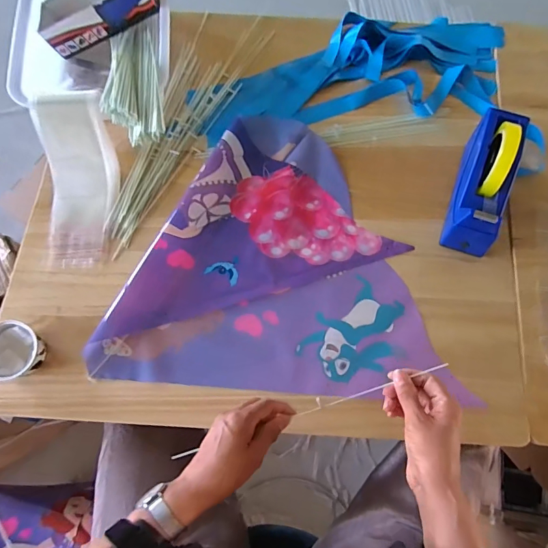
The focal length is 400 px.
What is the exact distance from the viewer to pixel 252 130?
71.8cm

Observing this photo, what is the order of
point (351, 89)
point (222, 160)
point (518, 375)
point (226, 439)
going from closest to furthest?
1. point (226, 439)
2. point (518, 375)
3. point (222, 160)
4. point (351, 89)

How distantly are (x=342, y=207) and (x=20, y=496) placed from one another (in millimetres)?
921

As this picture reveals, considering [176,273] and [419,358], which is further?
[176,273]

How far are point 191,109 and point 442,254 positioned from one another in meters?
0.510

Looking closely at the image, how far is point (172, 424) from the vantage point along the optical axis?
23.63 inches

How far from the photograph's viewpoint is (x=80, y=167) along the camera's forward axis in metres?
0.698

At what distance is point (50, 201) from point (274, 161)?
378mm

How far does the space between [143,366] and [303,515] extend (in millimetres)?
665

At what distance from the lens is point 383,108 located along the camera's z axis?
73.8 cm

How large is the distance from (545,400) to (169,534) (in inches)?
20.83

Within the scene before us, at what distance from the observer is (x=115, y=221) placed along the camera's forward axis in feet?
2.254

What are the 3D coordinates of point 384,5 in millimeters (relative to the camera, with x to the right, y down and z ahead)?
(445, -1058, 1638)

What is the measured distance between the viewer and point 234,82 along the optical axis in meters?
0.784

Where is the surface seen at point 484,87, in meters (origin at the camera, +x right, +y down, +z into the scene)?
(0.397, -0.348, 0.744)

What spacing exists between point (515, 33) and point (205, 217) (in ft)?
2.332

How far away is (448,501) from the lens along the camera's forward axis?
0.353m

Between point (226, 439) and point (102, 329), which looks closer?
point (226, 439)

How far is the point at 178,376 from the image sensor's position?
0.590m

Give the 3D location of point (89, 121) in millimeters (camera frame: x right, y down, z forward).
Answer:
(-286, -237, 686)

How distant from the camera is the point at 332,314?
23.61 inches

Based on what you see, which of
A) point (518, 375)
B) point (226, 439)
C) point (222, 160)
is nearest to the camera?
point (226, 439)

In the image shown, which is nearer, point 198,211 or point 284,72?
point 198,211
